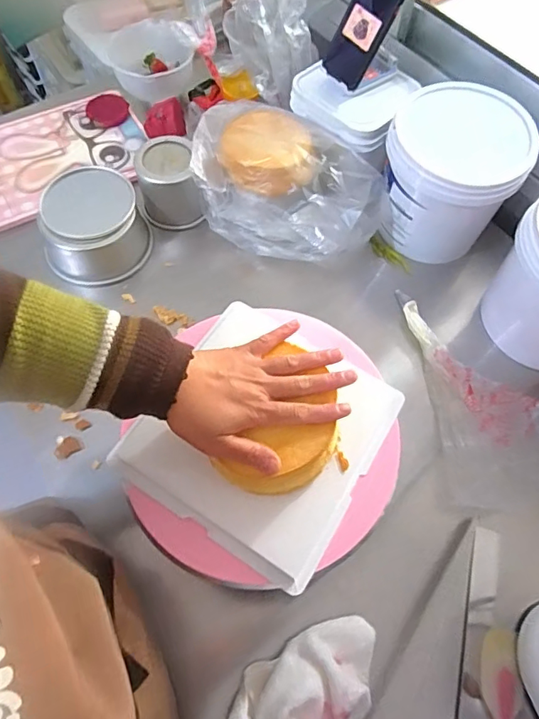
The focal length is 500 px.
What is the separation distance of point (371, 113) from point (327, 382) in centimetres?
47.9

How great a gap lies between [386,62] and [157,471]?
0.699m

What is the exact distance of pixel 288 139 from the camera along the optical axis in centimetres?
70.2

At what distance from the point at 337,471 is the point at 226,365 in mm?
159

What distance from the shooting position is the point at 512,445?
647 mm

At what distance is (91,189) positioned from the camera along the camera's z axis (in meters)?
0.753

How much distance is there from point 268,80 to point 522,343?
0.590 meters

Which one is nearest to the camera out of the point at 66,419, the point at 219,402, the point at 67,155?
the point at 219,402

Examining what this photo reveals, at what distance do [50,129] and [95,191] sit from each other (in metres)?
0.220

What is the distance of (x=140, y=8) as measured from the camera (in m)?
1.025

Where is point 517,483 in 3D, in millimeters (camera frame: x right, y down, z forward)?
(310, 153, 618)

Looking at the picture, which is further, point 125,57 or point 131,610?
point 125,57

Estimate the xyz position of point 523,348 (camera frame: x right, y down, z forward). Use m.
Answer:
(0.380, -0.018, 0.725)

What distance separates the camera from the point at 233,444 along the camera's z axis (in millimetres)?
441

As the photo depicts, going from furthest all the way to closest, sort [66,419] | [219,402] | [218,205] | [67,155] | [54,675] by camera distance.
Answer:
[67,155], [218,205], [66,419], [219,402], [54,675]

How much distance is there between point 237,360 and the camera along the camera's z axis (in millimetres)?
469

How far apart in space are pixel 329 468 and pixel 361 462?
36 mm

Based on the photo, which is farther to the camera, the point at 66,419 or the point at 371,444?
the point at 66,419

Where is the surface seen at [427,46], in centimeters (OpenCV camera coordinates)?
(26.0, -51.4, 76.9)

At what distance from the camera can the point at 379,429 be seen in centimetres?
53.6

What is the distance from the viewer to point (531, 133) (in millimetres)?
618

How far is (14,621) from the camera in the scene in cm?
29.0

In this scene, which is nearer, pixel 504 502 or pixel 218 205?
pixel 504 502
